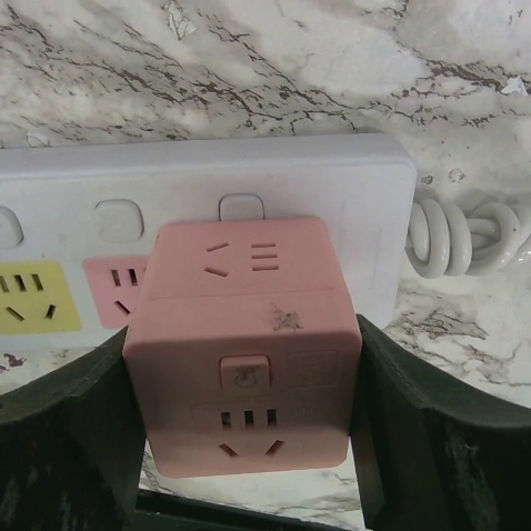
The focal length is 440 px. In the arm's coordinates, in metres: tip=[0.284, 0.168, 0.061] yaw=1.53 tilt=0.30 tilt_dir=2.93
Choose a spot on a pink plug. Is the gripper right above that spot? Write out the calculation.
Pink plug: at (244, 341)
Where the gripper would land: (257, 324)
Error right in the picture ≈ -0.003 m
Error up in the picture ≈ 0.025 m (as if seen from straight overhead; perspective puts the point's pixel below the landing spot)
Picture right, in the arm's axes = (cos(yaw), sin(yaw)) = (cos(1.53), sin(1.53)) = (0.041, 0.999)
Picture up, in the arm's axes = (-sin(yaw), cos(yaw)) = (-0.999, 0.041)
Move = error right × picture right + error up × picture up = -0.003 × (0.041, 0.999) + 0.025 × (-0.999, 0.041) = (-0.025, -0.002) m
New position = tip + move = (0.284, 0.168) + (-0.025, -0.002) = (0.259, 0.166) m
Distance to move = √((-0.025)² + (-0.002)²) = 0.025 m
Lined up (within 0.02 m)? 0.025 ≥ 0.02, so no
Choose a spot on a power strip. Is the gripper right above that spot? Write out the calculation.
Power strip: at (38, 237)
Where the gripper would land: (257, 324)
Error right in the picture ≈ -0.075 m
Error up in the picture ≈ 0.026 m
Picture right, in the arm's axes = (cos(yaw), sin(yaw)) = (cos(1.53), sin(1.53)) = (0.041, 0.999)
Picture up, in the arm's axes = (-sin(yaw), cos(yaw)) = (-0.999, 0.041)
Move = error right × picture right + error up × picture up = -0.075 × (0.041, 0.999) + 0.026 × (-0.999, 0.041) = (-0.029, -0.074) m
New position = tip + move = (0.284, 0.168) + (-0.029, -0.074) = (0.255, 0.094) m
Distance to move = √((-0.029)² + (-0.074)²) = 0.079 m
Lined up (within 0.02 m)? 0.079 ≥ 0.02, so no
